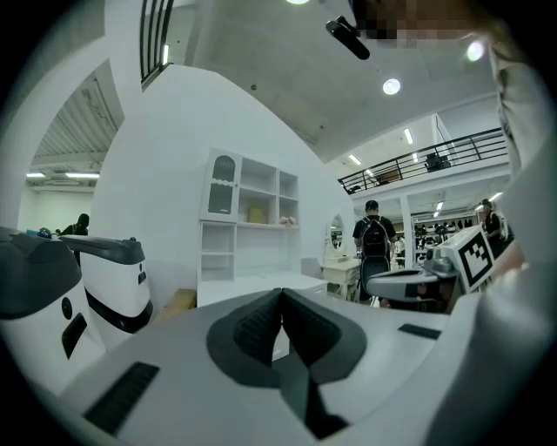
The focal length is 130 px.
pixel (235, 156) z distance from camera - 42.4 inches
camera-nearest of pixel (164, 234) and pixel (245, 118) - Pixel (164, 234)
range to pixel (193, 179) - 43.1 inches
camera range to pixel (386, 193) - 125.4 inches
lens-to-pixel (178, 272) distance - 37.3 inches
